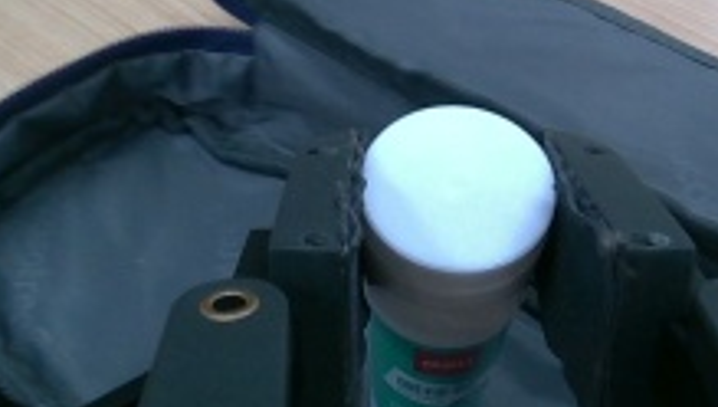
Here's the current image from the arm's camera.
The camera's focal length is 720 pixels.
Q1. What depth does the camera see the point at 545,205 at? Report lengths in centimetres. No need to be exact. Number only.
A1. 9

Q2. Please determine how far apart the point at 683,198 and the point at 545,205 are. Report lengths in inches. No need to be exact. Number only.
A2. 3

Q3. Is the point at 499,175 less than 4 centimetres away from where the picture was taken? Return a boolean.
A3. False

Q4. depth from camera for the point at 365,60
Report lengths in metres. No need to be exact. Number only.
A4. 0.18

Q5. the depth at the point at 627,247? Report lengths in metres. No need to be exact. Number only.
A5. 0.07

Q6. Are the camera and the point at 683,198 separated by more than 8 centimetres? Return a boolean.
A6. True

